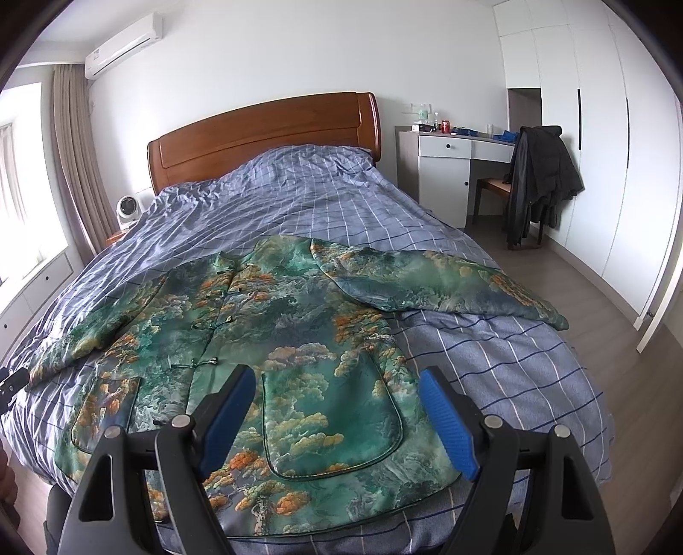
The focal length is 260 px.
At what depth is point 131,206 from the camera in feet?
5.41

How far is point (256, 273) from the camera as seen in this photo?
51.8cm

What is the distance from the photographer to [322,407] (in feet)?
0.82

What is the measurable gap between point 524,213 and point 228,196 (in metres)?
1.86

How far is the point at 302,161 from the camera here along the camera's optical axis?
1410 mm

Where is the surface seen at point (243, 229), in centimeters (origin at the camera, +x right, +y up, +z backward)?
(-31.6, 22.3, -82.4)

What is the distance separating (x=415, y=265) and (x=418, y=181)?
55.03 inches

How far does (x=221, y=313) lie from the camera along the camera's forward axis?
1.401 feet

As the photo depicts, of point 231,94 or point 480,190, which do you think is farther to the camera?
point 480,190

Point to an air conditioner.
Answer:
(123, 45)

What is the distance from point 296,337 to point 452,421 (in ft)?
0.94

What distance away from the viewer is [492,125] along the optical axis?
1692mm

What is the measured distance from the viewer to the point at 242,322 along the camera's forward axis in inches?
15.43

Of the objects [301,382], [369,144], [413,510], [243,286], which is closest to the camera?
[413,510]

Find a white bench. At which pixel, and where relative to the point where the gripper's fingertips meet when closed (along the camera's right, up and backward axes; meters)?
(451, 170), offset (0.785, 0.889, -1.400)

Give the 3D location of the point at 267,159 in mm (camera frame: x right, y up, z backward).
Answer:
(-425, 832, -1419)

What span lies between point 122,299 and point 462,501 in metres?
0.74

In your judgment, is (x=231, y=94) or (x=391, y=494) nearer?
(x=391, y=494)

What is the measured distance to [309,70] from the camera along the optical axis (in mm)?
1404

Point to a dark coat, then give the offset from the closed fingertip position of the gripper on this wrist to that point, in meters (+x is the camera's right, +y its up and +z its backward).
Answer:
(542, 170), offset (1.328, 0.841, -1.029)
